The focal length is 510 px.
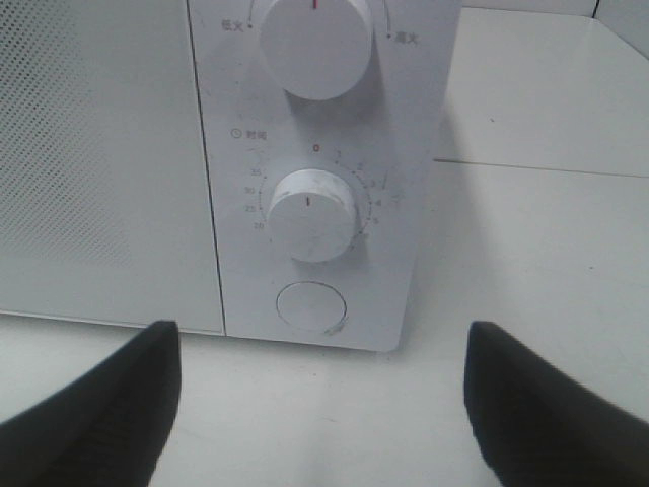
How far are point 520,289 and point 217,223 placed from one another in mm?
218

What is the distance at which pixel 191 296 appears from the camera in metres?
0.261

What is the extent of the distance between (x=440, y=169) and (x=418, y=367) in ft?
0.761

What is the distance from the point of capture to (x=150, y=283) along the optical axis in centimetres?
25.9

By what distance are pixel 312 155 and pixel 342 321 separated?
96 mm

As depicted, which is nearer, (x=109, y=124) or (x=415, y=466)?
(x=109, y=124)

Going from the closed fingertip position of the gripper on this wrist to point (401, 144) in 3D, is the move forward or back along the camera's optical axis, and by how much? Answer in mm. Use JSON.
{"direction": "forward", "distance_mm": 79}

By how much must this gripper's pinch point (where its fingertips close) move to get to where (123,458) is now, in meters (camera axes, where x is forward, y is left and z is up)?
(-0.035, 0.034, -0.008)

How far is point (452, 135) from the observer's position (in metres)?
0.526

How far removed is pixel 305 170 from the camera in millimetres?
208

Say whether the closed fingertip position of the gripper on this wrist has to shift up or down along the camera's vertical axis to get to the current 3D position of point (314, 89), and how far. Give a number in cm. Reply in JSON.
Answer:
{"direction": "up", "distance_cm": 7.7}

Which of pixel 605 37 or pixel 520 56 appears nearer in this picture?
pixel 520 56

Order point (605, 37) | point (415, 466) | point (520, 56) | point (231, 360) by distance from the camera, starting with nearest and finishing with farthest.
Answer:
point (415, 466) → point (231, 360) → point (520, 56) → point (605, 37)

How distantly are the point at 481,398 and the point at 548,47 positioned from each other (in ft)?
2.653

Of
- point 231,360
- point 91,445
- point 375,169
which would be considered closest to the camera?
point 91,445

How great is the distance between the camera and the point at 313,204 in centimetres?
20.0

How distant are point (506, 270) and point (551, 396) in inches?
11.39

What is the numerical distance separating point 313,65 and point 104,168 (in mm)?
110

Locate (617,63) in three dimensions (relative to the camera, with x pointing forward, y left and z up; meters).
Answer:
(0.742, -0.425, 0.233)

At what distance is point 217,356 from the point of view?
0.285 meters

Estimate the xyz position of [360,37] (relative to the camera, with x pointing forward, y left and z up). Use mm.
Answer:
(162, -11, 59)

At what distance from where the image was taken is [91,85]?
0.199 meters

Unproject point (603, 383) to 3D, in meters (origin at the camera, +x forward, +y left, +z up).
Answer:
(0.286, -0.156, -0.089)

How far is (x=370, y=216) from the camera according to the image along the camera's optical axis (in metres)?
0.220

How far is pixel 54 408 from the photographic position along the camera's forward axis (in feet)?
0.259

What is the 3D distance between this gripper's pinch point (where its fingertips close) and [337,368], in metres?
0.169

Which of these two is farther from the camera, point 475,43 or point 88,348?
point 475,43
